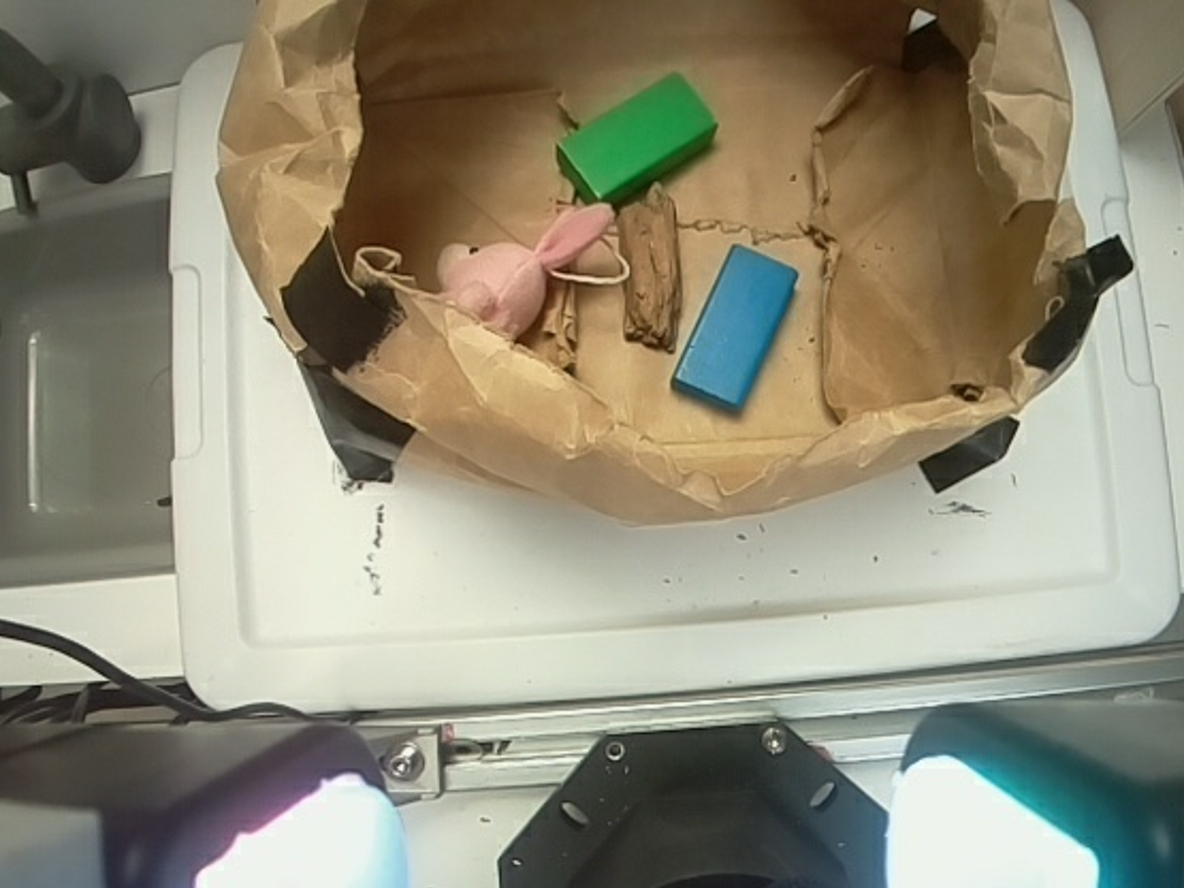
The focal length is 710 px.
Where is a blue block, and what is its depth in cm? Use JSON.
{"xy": [737, 323], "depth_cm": 27.6}
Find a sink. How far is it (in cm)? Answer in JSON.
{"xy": [65, 406], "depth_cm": 32.8}
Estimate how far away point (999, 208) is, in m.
0.203
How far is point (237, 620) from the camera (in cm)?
28.4
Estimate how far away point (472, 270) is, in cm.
25.2
